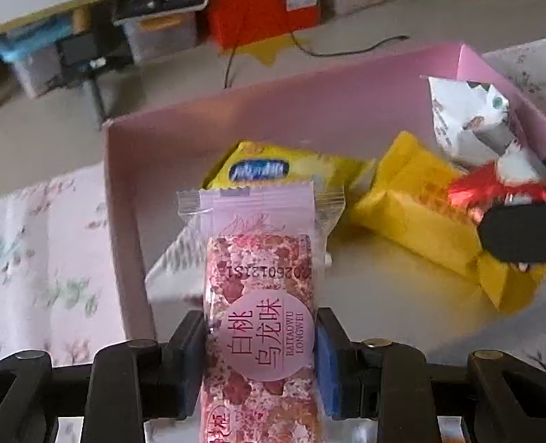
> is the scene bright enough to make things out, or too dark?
It's bright enough to make things out clearly.
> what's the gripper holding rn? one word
Packet
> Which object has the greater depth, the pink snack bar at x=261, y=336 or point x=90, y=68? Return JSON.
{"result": "point x=90, y=68"}
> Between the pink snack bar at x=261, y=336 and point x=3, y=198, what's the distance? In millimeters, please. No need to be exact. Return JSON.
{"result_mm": 263}
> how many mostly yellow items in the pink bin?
Two yellow ones
